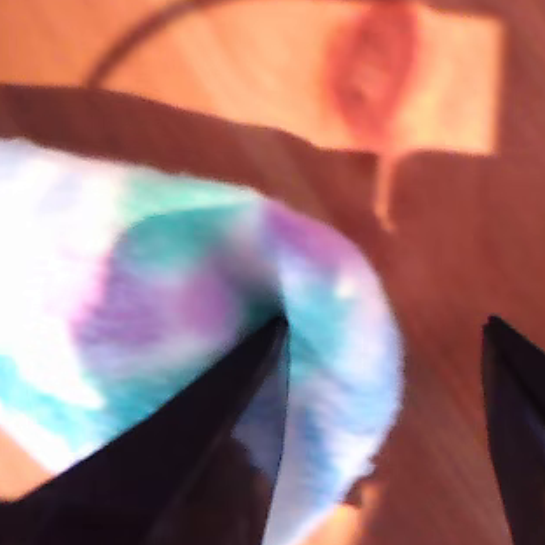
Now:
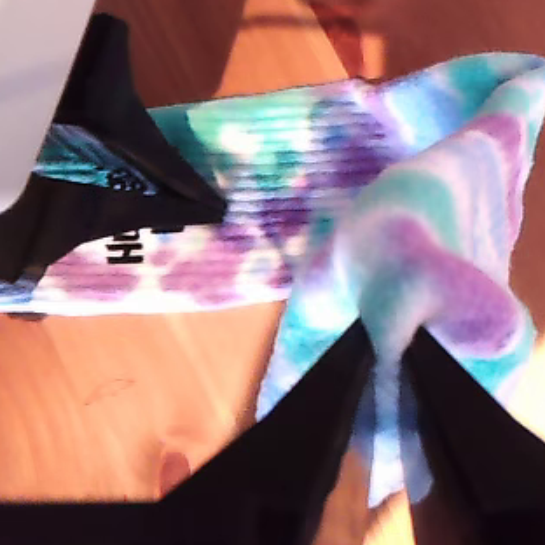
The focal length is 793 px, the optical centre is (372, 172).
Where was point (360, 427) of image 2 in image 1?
on the gripper
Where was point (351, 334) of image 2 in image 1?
on the gripper
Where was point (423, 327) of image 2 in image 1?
moved
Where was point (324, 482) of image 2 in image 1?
on the gripper
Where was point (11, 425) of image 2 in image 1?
out of view
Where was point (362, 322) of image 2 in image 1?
moved
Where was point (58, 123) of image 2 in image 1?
out of view
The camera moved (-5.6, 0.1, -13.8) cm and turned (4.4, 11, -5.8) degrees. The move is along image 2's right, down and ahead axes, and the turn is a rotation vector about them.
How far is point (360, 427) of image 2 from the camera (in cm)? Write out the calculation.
In image 1: it moves with the camera, so can't triangulate
Estimated depth ≈ 10.6 cm
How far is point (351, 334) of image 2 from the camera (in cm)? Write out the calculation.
In image 1: it moves with the camera, so can't triangulate
Estimated depth ≈ 12.1 cm
